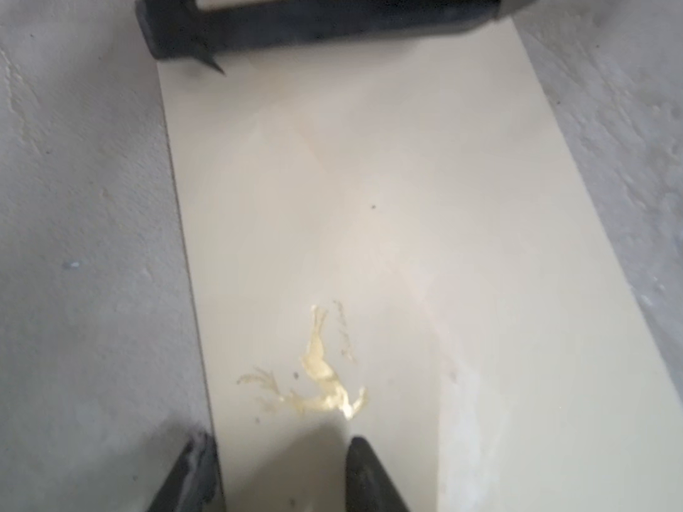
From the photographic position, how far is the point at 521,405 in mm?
111

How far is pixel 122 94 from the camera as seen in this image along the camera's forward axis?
0.362 ft

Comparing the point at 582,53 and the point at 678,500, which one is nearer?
the point at 678,500

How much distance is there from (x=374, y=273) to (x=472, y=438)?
4.2 centimetres

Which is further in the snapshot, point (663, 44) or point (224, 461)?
point (663, 44)

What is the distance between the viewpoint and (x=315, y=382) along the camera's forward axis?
0.341 ft

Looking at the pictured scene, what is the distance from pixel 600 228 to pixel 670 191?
0.076ft

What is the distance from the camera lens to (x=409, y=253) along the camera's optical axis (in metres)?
0.114

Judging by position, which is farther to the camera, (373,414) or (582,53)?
(582,53)

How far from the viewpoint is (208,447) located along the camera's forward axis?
0.092 m

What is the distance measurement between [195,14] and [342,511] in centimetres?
11.4

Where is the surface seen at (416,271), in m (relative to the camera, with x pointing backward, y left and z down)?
(-0.113, -0.018, 0.003)

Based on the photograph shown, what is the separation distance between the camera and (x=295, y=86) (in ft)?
0.386

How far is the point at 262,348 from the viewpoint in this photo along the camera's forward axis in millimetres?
104

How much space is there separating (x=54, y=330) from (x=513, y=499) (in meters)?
0.114

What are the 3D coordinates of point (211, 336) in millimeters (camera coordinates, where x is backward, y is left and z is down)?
(-102, 33, 18)

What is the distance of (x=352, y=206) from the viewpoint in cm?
11.4

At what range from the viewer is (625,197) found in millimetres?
126

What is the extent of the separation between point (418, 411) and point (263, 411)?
0.036 metres

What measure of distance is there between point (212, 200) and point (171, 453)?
58mm

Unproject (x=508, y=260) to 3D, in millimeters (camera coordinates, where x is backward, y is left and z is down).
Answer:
(-118, -42, 0)
